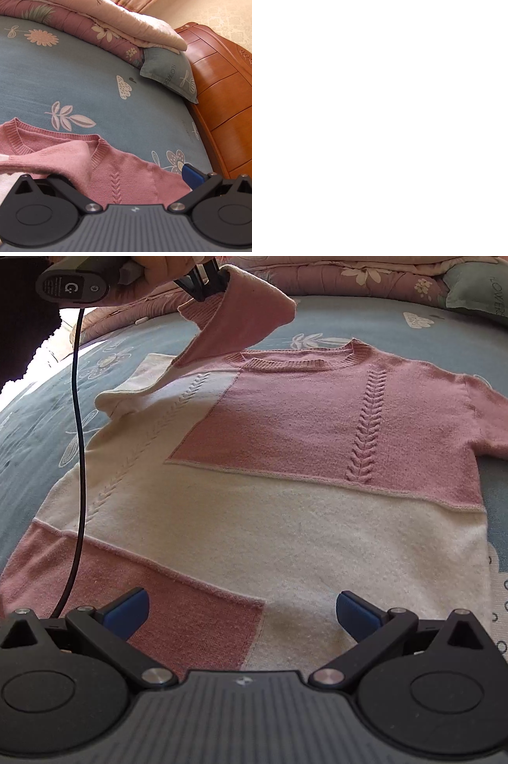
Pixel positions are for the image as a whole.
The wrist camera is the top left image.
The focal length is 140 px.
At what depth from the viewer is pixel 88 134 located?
321 mm

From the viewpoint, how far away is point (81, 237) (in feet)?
0.13

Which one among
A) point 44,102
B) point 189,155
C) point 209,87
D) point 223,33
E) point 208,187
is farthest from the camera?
point 223,33

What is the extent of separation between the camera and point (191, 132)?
71.5 centimetres

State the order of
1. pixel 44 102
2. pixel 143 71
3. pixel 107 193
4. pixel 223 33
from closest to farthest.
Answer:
pixel 107 193 < pixel 44 102 < pixel 143 71 < pixel 223 33

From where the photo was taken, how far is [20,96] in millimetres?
262

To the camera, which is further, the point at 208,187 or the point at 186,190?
the point at 186,190

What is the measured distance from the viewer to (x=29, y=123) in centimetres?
24.9

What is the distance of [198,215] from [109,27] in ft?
2.55

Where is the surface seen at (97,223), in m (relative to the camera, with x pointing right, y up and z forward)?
(-0.012, -0.040, 0.048)

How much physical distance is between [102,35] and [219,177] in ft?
2.37

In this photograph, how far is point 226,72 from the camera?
748mm

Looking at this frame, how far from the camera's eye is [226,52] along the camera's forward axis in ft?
2.59

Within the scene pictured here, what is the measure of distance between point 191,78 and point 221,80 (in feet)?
0.72

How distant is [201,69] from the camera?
2.895ft

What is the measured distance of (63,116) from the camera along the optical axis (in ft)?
1.02

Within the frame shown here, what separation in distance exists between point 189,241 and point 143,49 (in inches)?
33.41

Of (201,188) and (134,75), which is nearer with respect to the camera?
(201,188)

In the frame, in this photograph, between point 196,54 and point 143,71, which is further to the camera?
point 196,54

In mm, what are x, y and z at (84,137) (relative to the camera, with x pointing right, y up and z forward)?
(-92, -26, 313)

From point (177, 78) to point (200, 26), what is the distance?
36.98 inches

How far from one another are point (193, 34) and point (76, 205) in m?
1.51

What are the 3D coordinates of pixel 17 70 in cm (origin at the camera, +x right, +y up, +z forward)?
(-28.9, 14.7, 28.3)
